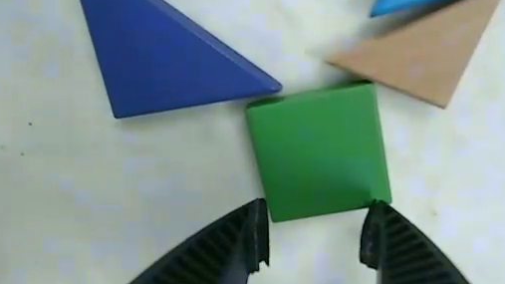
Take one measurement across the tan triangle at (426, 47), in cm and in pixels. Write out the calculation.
Actual span ≈ 2.3 cm
Opposite edges: (414, 19), (449, 100)
Span in the image = √((449 - 414)² + (100 - 19)²) = 88 px
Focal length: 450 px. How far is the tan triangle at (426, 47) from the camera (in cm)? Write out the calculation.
Distance = focal length · actual span / span in the image = 450 · 2.3 / 88 = 11.8 cm
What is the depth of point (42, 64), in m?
0.130
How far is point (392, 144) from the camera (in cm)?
12.9
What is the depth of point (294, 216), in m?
0.130
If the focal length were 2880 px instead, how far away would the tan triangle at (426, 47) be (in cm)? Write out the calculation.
Distance = focal length · actual span / span in the image = 2880 · 2.3 / 88 = 75.3 cm
